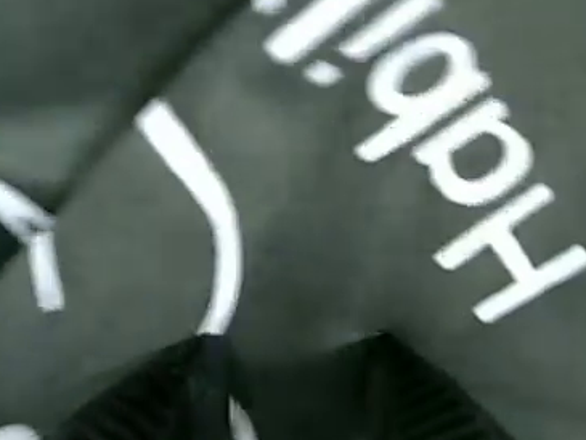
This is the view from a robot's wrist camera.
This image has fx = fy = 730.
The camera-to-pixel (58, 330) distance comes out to 12.2 cm.
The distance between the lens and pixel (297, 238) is 12.2 cm.
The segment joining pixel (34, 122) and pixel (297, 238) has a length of 4.6 cm.
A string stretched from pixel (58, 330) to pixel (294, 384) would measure 4.3 cm.
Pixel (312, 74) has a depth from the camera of 11.7 cm.
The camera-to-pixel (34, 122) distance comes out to 11.1 cm.
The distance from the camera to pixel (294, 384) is 13.2 cm.
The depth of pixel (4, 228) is 11.7 cm.
